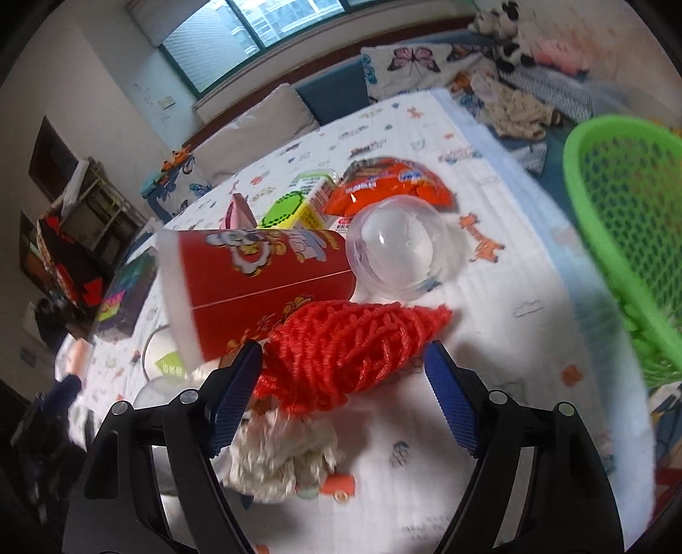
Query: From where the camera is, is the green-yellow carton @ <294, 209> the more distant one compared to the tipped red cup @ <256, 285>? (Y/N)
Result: Y.
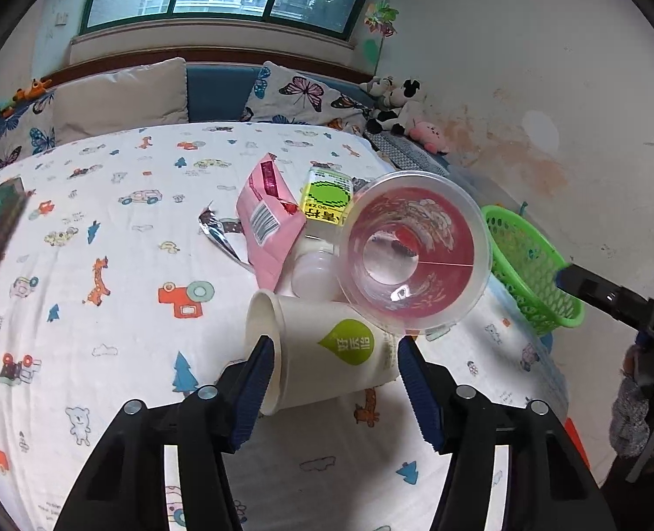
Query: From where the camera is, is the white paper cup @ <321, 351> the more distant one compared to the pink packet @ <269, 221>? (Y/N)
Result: N.
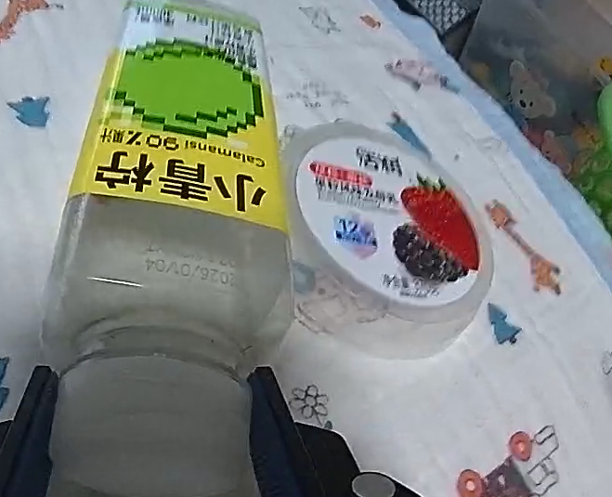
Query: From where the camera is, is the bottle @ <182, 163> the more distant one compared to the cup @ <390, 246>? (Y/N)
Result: N.
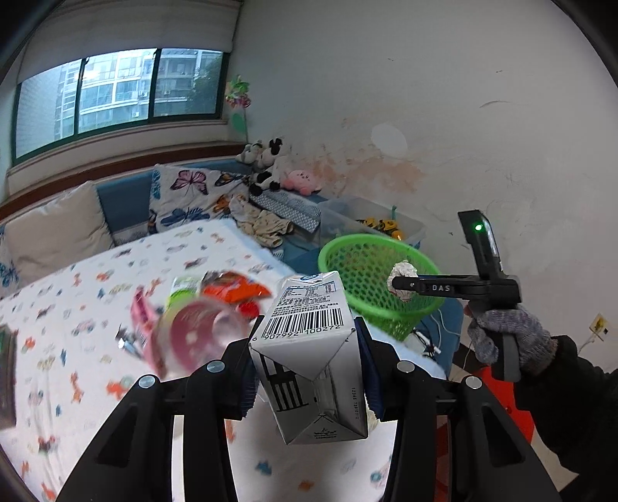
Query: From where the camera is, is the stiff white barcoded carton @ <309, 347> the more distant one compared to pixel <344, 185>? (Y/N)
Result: N.
